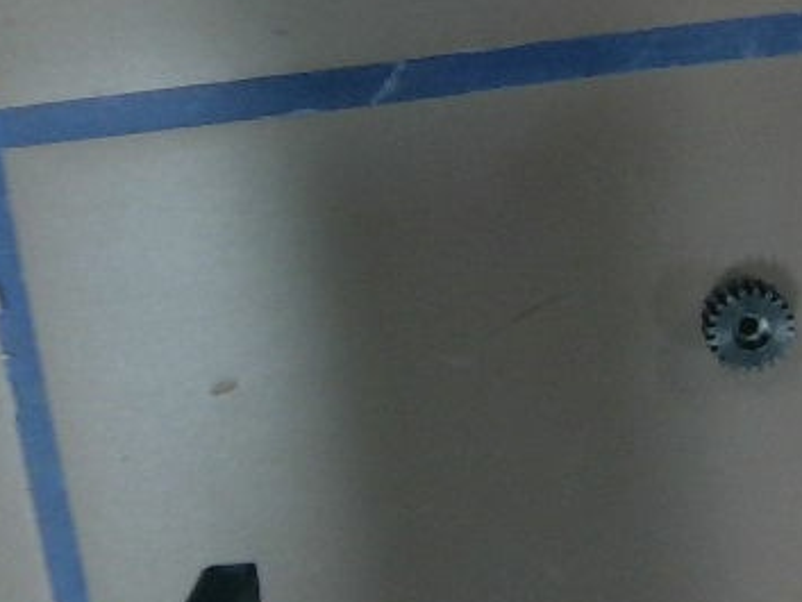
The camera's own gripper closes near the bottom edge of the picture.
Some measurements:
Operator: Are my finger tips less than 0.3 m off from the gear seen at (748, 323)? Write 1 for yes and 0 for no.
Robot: 1
